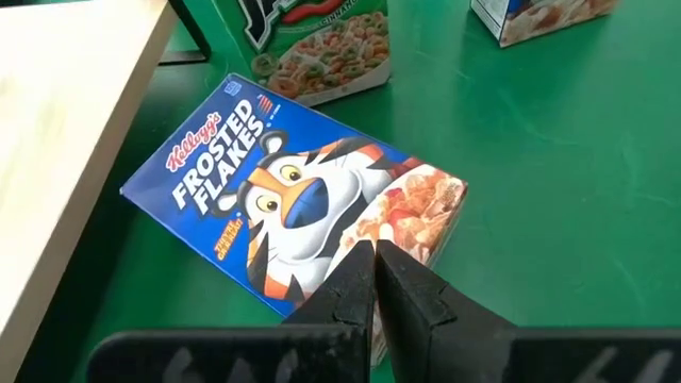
more remote of pixel (316, 78) and pixel (209, 118): pixel (316, 78)
depth of pixel (648, 178): 15 cm
nearest pick (pixel (60, 290), pixel (374, 178)): pixel (374, 178)
sensor-to-pixel (650, 78) distance: 17 cm
